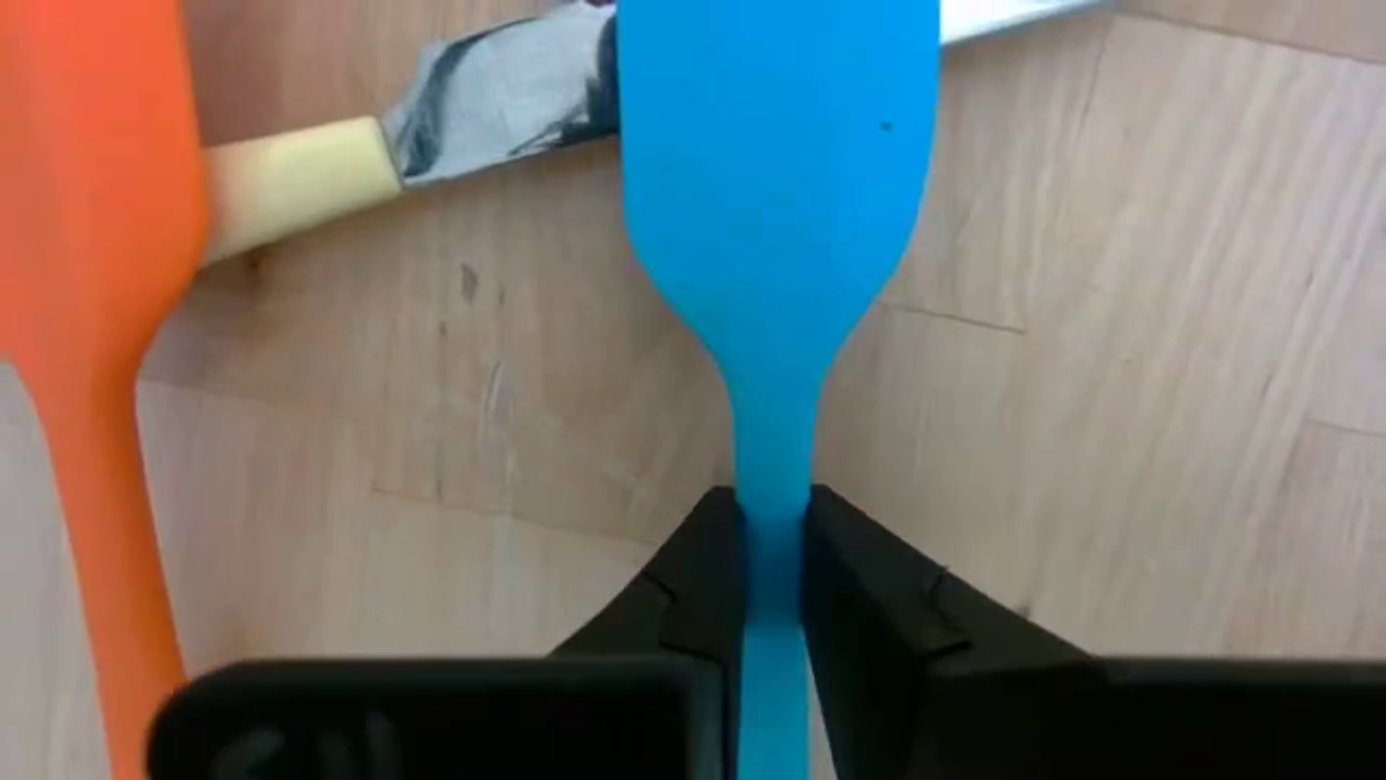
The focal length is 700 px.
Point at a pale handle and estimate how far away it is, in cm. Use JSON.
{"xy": [291, 180], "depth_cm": 8.8}
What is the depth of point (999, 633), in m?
0.06
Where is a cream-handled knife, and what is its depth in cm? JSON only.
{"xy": [512, 89], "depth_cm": 8.7}
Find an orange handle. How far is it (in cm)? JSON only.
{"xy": [89, 419], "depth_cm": 8.7}
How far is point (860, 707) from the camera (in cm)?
7.2
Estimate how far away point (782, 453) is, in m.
0.09
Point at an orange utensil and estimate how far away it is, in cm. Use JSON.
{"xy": [102, 202], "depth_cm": 7.9}
